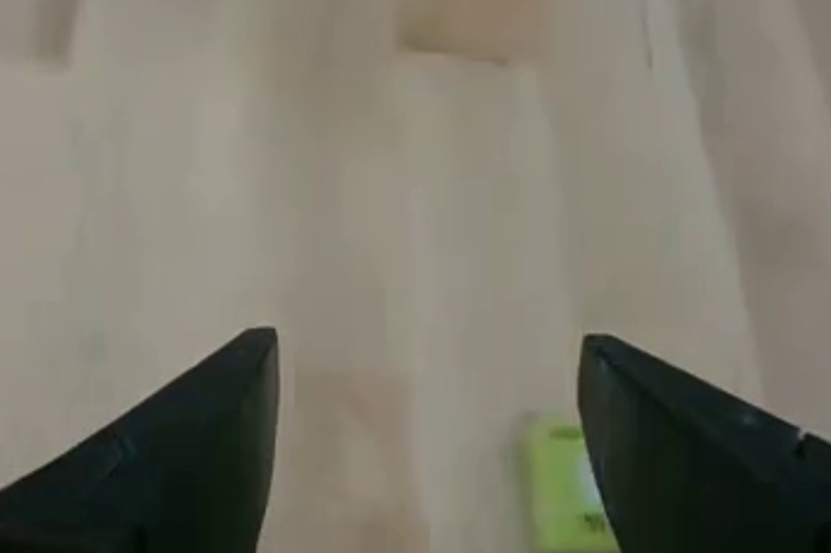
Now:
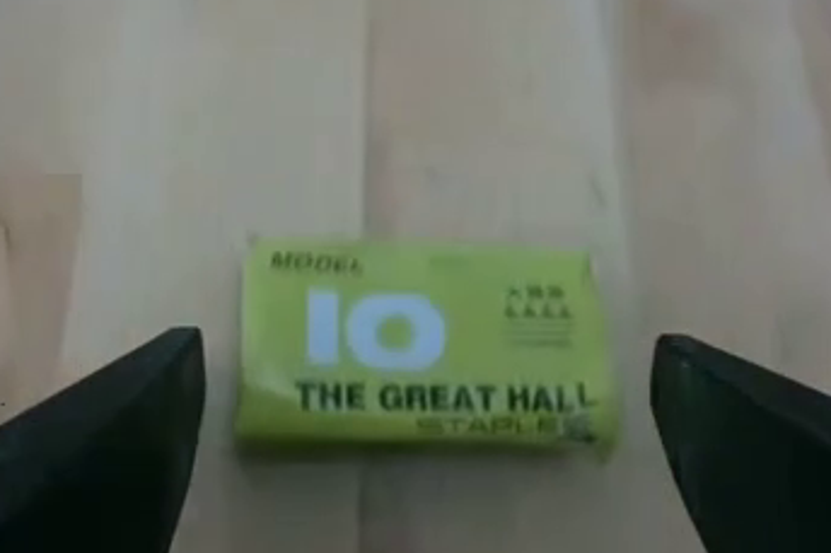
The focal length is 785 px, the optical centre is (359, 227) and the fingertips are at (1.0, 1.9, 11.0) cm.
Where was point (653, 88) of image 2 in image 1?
[765, 277]
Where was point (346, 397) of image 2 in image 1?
[609, 523]
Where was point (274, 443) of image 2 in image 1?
out of view
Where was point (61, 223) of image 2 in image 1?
[398, 414]
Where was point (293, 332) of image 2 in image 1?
[574, 483]
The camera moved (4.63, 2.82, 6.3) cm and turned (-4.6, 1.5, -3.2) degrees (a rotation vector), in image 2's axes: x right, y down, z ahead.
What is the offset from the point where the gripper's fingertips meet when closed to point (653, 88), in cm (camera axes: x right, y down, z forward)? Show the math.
Same point in image 1: (765, 277)
Lens distortion: small
Without the rotation = (765, 277) rotated by (4.6, -1.5, 3.2) degrees = (737, 235)
Disparity in y = 235 − 88 = 147 px
Pixels from centre = 235 − 227 = 8 px
Depth = (focal length × move down − pixels from centre × move ahead) / disparity = (785 × 2.82 − 8 × 6.3) / 147 = (2213.7 − 50.4) / 147 = 2163.3 / 147 = 14.7 cm
Right of the camera = (x − centre x) × depth / focal length = (653 − 359) × 14.7 / 785 = 5.5 cm
Down from the camera = (y − centre y) × depth / focal length = (88 − 227) × 14.7 / 785 = -2.6 cm
From the fingertips = (right, down, depth) − fingertips = (5.5, -2.6, 14.7) − (1.0, 1.9, 11.0) = (4.5, -4.5, 3.7) cm
Between the fingers? no
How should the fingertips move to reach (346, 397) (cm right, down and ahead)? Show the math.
Same point in image 1: (609, 523)
Lens distortion: small
Without the rotation = (609, 523) rotated by (4.6, -1.5, 3.2) degrees = (566, 463)
Disparity in x = 566 − 346 = 220 px
Pixels from centre = 566 − 359 = 207 px
Depth = (focal length × move right − pixels from centre × move ahead) / disparity = (785 × 4.63 − 207 × 6.3) / 220 = (3634.55 − 1304.1) / 220 = 2330.45 / 220 = 10.6 cm
Right of the camera = (x − centre x) × depth / focal length = (346 − 359) × 10.6 / 785 = -0.2 cm
Down from the camera = (y − centre y) × depth / focal length = (397 − 227) × 10.6 / 785 = 2.3 cm
From the fingertips = (right, down, depth) − fingertips = (-0.2, 2.3, 10.6) − (1.0, 1.9, 11.0) = (-1.2, 0.4, -0.4) cm
Between the fingers? yes
